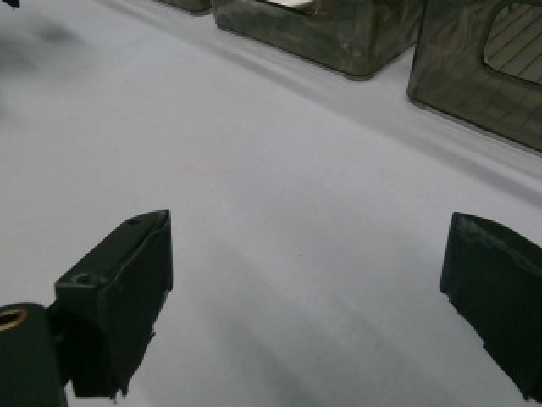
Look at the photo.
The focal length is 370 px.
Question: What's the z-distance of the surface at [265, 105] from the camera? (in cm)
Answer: 21.4 cm.

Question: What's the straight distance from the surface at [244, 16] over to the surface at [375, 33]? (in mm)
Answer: Just about 101 mm.

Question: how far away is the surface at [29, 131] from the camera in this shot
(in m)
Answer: About 0.227 m.

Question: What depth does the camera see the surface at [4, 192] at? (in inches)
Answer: Depth: 7.5 in.

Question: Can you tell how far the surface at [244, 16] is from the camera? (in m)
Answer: The camera is 0.259 m from the surface at [244, 16].

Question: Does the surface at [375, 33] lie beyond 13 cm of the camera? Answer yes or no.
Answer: yes

